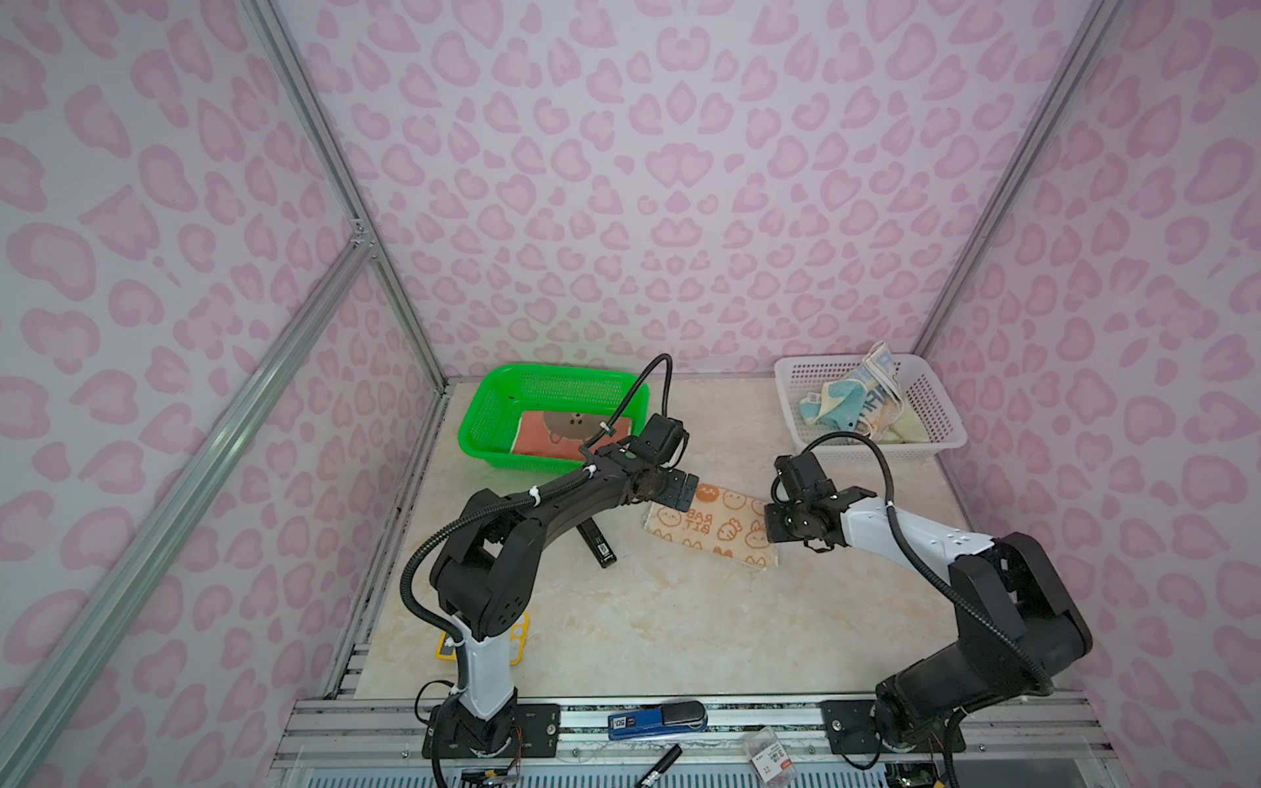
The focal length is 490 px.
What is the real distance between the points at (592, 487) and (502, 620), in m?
0.178
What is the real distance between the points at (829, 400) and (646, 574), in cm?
54.8
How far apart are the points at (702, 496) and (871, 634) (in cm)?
37.8
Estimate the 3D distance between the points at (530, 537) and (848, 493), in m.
0.444
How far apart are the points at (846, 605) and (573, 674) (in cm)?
49.2
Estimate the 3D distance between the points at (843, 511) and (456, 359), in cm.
97.4
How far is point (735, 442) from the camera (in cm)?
110.5
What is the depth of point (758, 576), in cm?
90.5
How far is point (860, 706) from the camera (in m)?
0.777
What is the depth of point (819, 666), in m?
0.814
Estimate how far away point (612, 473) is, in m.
0.645
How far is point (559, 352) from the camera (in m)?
1.208
